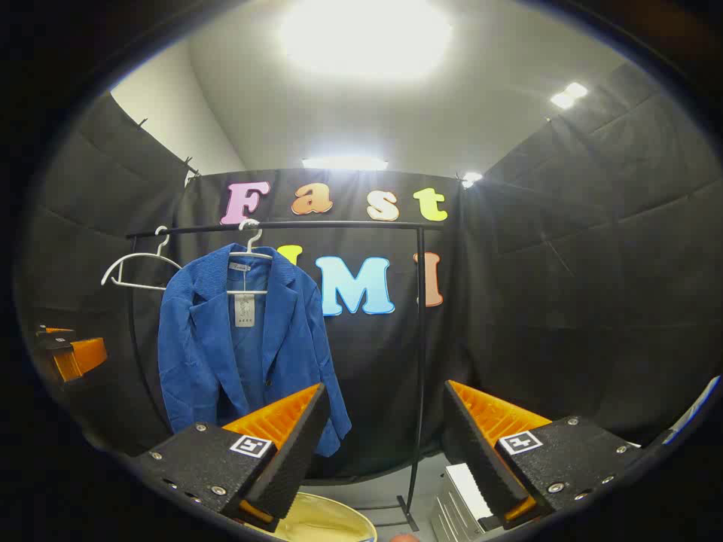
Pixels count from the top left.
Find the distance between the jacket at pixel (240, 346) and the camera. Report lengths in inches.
Approx. 19.1 in.
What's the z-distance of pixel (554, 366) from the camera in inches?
Approx. 22.2 in.
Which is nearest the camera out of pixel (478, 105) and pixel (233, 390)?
Pixel (233, 390).
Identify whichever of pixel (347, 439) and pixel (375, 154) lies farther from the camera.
Pixel (375, 154).
